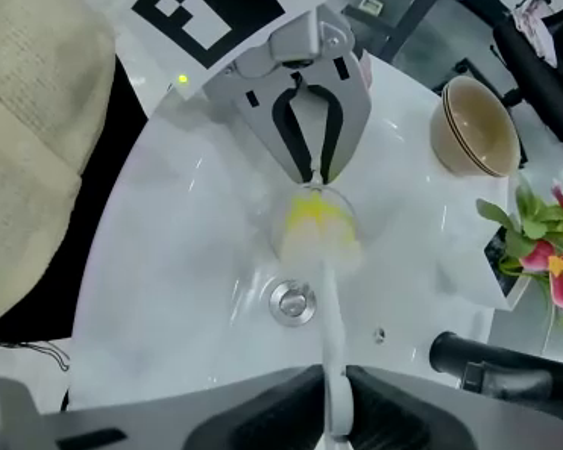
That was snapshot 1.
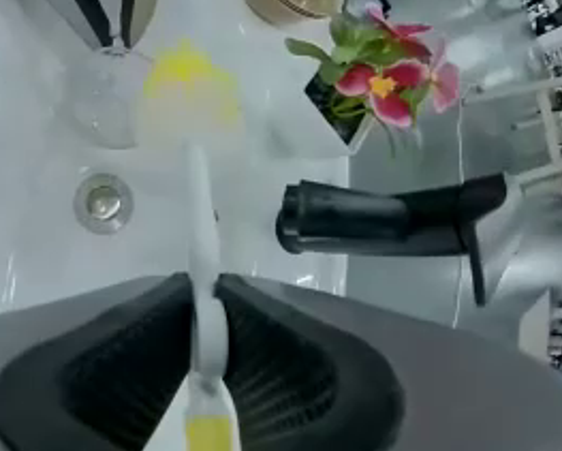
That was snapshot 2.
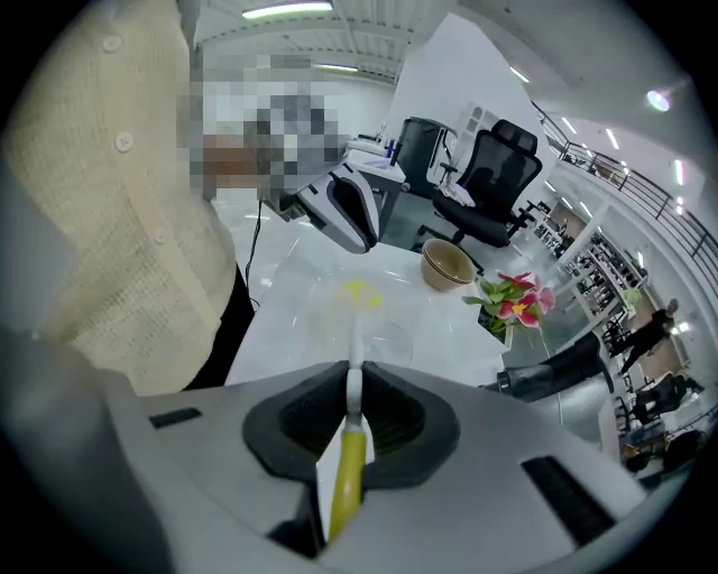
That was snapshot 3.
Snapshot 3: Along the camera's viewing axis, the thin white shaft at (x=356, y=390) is 9.2 cm out.
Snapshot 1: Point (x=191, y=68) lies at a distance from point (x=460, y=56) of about 172.3 cm.
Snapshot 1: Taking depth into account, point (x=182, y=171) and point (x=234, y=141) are 5.1 cm apart.
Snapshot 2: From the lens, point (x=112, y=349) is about 6.8 cm away.
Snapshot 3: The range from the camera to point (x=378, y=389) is 8.3 cm.
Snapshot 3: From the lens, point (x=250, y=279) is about 115.7 cm away.
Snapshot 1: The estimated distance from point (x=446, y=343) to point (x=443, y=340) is 0.6 cm.
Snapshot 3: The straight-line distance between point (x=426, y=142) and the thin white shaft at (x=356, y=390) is 274.2 cm.
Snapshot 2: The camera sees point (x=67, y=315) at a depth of 7.4 cm.
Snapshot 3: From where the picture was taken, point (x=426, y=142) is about 181.8 cm away.
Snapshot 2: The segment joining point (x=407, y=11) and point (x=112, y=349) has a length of 192.6 cm.
